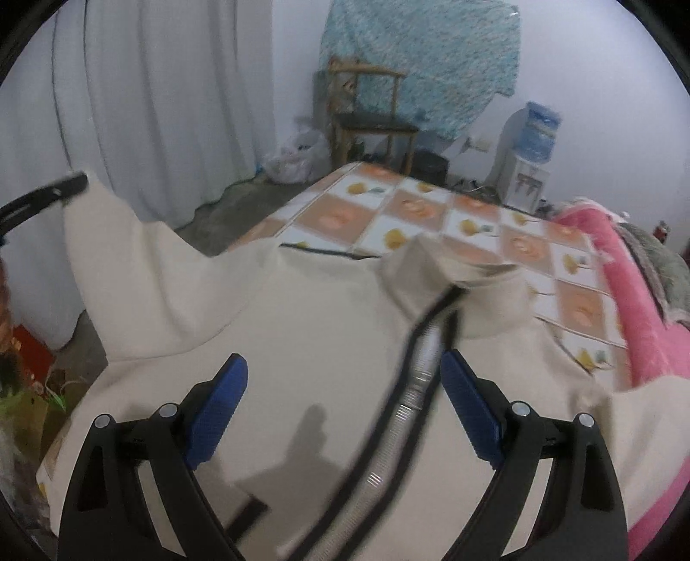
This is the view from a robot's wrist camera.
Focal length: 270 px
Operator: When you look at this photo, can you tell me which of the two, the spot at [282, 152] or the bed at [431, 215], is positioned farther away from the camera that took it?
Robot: the spot at [282, 152]
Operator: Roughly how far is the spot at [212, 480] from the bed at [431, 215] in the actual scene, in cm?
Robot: 44.3cm
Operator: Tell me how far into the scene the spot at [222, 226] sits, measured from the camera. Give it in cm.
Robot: 117.0cm
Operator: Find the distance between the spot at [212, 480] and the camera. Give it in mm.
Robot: 145mm
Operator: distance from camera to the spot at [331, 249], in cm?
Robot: 33.4cm
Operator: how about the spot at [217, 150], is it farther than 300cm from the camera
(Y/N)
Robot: N
